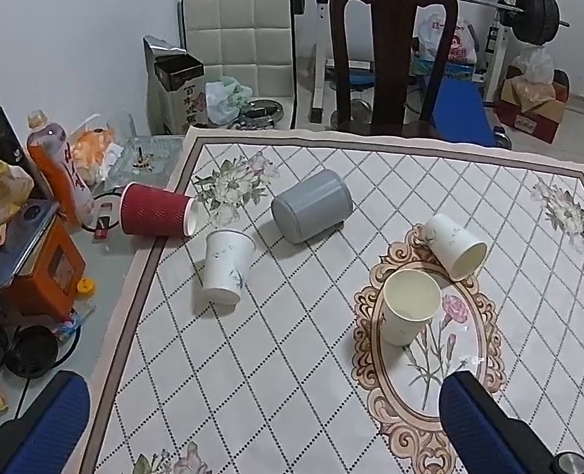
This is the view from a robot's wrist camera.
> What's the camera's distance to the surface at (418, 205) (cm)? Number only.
71.8
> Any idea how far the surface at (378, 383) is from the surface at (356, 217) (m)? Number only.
0.286
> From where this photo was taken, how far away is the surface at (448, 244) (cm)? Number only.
59.0
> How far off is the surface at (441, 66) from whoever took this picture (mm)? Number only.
1317
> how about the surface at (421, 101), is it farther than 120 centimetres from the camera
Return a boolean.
true
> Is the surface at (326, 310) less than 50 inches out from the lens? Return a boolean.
true
